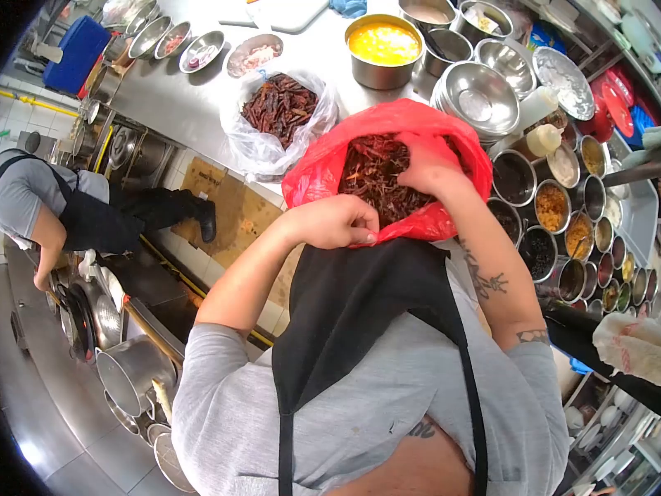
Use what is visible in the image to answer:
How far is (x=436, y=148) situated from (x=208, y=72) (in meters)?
0.708

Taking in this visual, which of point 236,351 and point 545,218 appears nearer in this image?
point 236,351

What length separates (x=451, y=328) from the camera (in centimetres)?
24.2

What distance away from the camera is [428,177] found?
32.9cm

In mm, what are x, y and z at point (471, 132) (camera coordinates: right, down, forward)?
(192, -161, 286)

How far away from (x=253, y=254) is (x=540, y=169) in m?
0.650

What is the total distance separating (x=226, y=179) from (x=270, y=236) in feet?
4.291

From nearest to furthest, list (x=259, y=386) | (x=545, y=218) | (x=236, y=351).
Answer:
(x=259, y=386), (x=236, y=351), (x=545, y=218)

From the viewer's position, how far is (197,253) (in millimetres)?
1539

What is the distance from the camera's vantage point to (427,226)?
37.4 cm

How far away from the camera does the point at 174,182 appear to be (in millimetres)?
1491

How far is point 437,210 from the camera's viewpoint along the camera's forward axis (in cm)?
37.3

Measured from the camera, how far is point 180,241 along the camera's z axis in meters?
1.519

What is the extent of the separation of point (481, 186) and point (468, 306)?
6.81 inches

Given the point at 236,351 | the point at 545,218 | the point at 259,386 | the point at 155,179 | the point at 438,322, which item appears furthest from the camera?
the point at 155,179

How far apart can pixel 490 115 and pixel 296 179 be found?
0.412m

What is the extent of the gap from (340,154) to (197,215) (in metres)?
1.315

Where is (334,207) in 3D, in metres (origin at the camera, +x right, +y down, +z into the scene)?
(0.005, -0.054, 0.332)

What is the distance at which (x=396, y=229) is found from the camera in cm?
38.6

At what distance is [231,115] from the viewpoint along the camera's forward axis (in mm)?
478

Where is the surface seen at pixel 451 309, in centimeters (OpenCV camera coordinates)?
(14.2, 7.3, 27.0)

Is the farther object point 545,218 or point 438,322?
point 545,218
